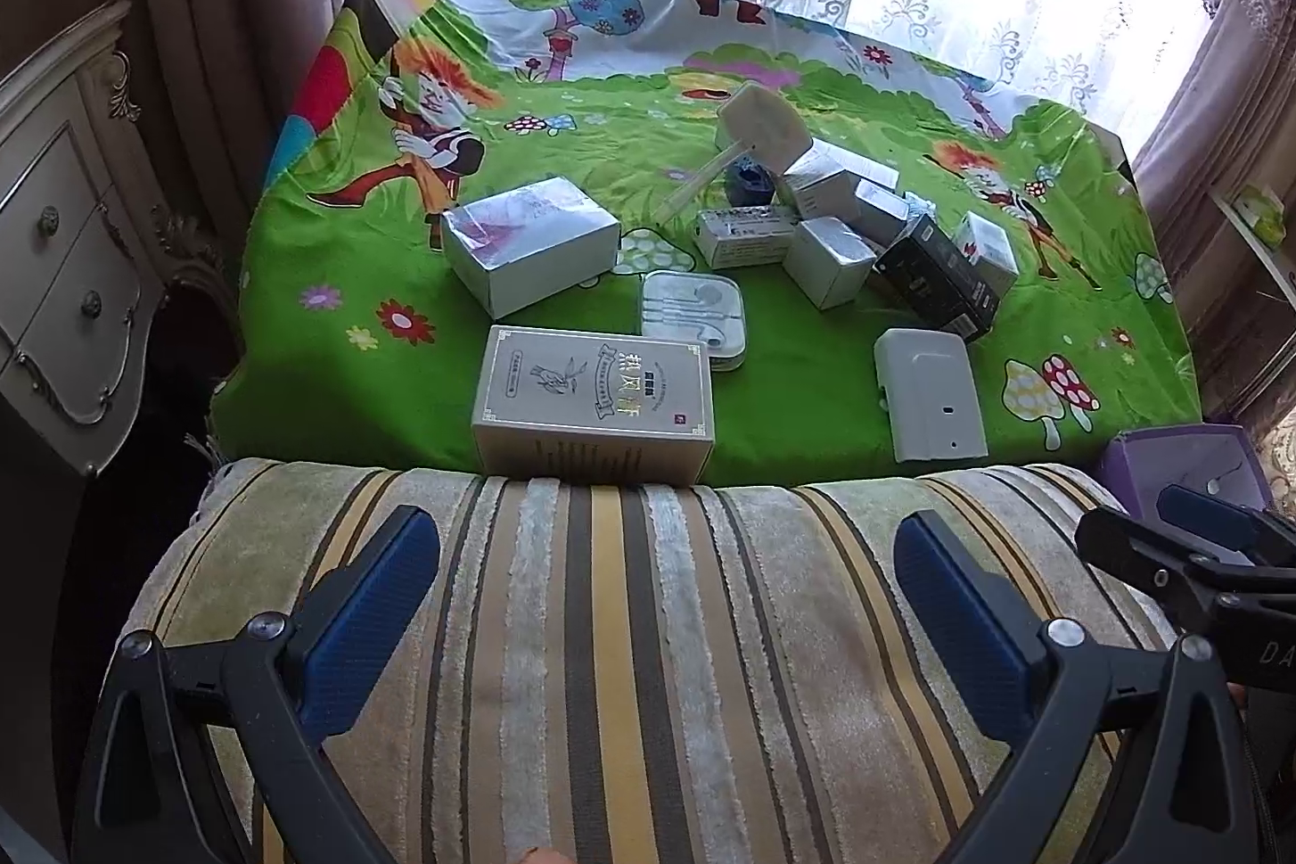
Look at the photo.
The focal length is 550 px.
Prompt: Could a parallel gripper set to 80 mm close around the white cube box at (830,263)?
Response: Yes.

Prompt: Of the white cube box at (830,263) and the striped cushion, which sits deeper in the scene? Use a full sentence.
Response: Of the pair the white cube box at (830,263) and the striped cushion, the one farther out is the white cube box.

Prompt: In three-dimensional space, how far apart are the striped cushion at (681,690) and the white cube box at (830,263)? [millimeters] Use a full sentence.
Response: A string stretched from the striped cushion at (681,690) to the white cube box at (830,263) would measure 263 mm.

